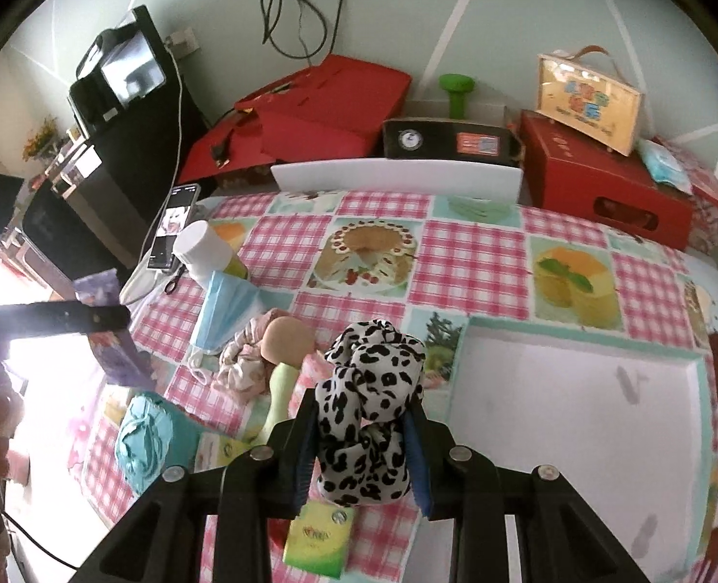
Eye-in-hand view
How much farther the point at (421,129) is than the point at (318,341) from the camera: 3 inches.
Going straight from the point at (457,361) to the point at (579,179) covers 14 inches.
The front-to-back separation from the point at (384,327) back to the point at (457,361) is 3 inches.
